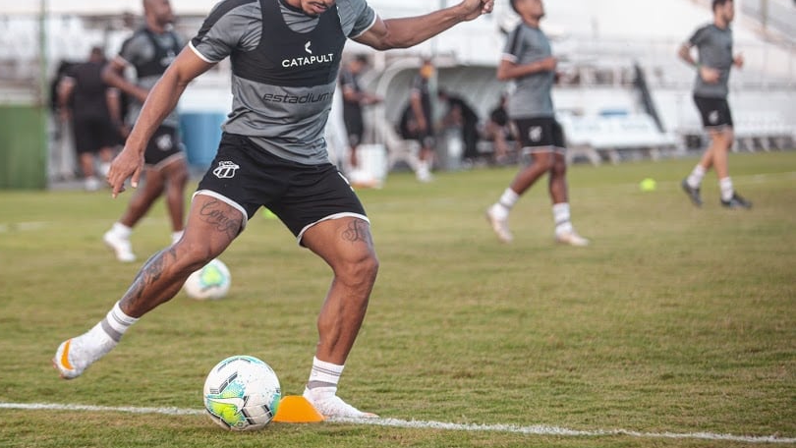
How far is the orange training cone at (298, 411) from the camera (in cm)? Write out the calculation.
Edge pixels: (273, 420), (323, 419)
Actual span ≈ 22.3 cm
Span in pixels = √((323 - 273)² + (420 - 419)²) = 50 px
Focal length ≈ 1330 px
Depth = focal length × actual span / span in pixels = 1330 × 22.3 / 50 = 593.2 cm
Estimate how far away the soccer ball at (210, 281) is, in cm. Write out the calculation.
Edge pixels: (184, 284), (231, 283)
Actual span ≈ 34.9 cm
Span in pixels = √((231 - 184)² + (284 - 283)²) = 47 px
Depth = focal length × actual span / span in pixels = 1330 × 34.9 / 47 = 987.6 cm
